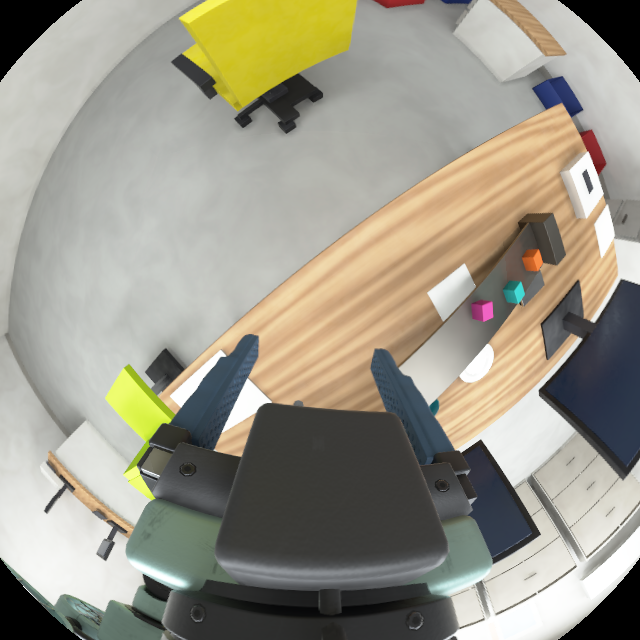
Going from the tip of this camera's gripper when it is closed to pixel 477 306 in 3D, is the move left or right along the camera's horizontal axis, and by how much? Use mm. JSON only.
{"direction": "right", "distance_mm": 311}

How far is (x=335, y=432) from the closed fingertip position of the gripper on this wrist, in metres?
0.13

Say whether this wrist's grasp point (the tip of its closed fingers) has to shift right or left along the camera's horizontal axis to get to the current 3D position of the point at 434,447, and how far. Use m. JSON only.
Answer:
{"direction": "right", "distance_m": 0.046}

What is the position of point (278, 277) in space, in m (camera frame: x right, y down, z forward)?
(-0.223, -0.228, 1.266)

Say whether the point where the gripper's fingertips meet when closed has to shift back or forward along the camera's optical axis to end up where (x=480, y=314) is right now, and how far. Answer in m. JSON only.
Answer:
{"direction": "forward", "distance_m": 0.230}

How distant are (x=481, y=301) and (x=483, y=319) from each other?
0.134 ft

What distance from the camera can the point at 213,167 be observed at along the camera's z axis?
1.06m

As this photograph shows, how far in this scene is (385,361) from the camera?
0.481ft

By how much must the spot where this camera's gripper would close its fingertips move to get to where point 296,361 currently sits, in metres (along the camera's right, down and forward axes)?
(-0.056, 0.081, 0.428)

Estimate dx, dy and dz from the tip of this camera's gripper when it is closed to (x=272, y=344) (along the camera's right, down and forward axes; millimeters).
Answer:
(-114, 37, 414)

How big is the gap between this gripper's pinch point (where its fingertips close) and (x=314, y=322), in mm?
397

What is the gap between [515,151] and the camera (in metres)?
0.41

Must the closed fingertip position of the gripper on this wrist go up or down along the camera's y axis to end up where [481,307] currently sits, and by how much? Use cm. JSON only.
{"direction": "up", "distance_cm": 4.7}

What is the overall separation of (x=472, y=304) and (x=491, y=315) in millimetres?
47

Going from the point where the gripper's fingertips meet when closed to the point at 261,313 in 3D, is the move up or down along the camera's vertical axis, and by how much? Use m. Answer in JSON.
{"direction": "up", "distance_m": 0.038}

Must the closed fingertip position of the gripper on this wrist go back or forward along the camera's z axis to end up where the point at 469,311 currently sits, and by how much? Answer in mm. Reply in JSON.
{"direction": "forward", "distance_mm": 254}

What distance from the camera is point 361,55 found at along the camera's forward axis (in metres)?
0.81

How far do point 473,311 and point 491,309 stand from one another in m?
0.04

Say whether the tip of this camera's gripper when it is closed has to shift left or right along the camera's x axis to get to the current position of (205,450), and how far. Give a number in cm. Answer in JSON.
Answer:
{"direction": "left", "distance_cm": 2.8}

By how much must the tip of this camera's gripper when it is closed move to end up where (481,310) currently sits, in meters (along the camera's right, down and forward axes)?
(0.314, -0.041, 0.224)
